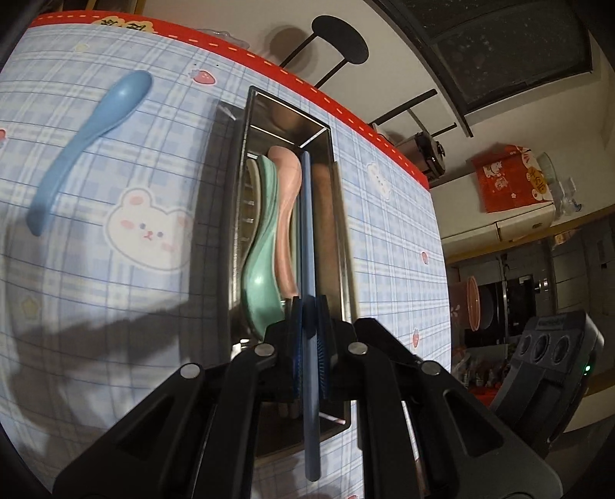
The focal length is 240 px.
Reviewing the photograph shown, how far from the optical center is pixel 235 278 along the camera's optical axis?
0.12 m

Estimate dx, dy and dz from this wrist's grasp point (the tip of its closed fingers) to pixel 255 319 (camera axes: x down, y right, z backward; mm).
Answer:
(12, -33, -12)

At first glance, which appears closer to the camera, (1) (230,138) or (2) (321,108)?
(1) (230,138)

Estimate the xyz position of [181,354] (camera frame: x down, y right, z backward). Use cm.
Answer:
(7.0, -8.2, -12.6)

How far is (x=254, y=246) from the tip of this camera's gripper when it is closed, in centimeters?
5.6

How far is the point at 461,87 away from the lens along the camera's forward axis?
1000 millimetres

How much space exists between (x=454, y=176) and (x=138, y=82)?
2.21 metres

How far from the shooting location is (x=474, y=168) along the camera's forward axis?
144.2 cm

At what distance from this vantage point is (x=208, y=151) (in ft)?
0.57

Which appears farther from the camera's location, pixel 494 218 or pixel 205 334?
pixel 494 218

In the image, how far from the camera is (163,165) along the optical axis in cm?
14.5

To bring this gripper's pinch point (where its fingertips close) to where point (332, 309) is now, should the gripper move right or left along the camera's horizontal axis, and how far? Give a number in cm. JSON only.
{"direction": "right", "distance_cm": 1.9}

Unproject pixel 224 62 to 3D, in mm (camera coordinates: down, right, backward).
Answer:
(-217, -97, -203)

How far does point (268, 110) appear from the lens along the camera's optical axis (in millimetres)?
192

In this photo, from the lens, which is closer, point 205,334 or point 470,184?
point 205,334

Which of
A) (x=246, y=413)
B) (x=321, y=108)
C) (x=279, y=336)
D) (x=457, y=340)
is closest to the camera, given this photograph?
(x=246, y=413)

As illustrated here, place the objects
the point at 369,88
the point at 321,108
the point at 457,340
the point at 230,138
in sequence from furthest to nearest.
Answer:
1. the point at 457,340
2. the point at 369,88
3. the point at 321,108
4. the point at 230,138

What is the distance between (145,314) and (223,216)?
0.09 m

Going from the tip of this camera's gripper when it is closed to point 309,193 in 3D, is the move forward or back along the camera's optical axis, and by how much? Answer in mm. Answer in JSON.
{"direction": "forward", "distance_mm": 32}

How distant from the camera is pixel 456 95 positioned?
105.6 cm

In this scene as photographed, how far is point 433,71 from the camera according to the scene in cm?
81.9

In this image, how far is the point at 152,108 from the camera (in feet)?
0.47

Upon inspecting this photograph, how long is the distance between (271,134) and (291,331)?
0.20 meters

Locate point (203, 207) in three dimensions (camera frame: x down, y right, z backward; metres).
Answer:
(-0.029, -0.077, -0.162)

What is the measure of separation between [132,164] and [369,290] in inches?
10.54

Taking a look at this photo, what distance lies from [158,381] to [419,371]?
14.7 centimetres

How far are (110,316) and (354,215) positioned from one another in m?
0.27
